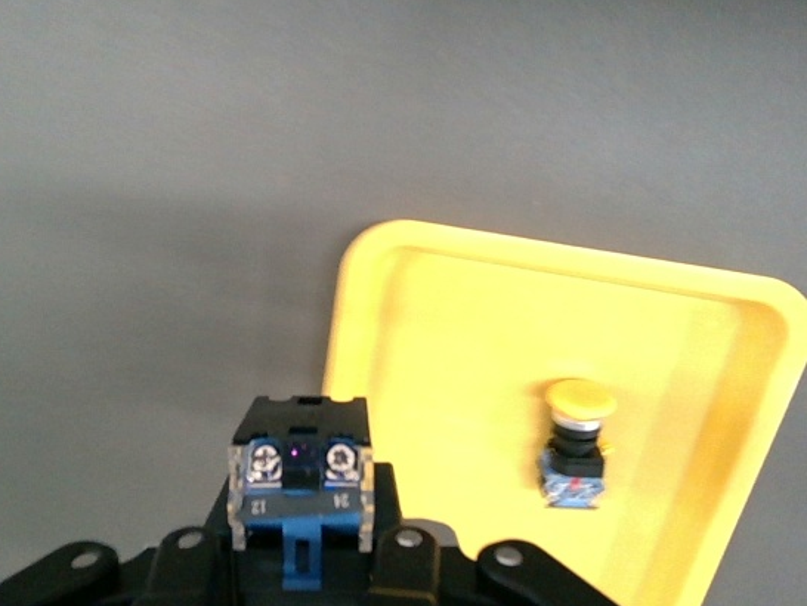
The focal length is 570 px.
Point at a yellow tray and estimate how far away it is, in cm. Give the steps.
Position in the image: (460, 321)
Opposite edges: (338, 293), (755, 475)
Apparent size = sqrt((755 - 338)^2 + (475 - 293)^2) = 455 px
True size ≈ 27.3 cm
Distance from the camera = focal length * true size / apparent size = 570 * 27.3 / 455 = 34.2 cm
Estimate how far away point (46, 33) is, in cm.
34.8
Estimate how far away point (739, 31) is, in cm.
30.0
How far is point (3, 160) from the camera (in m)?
0.376
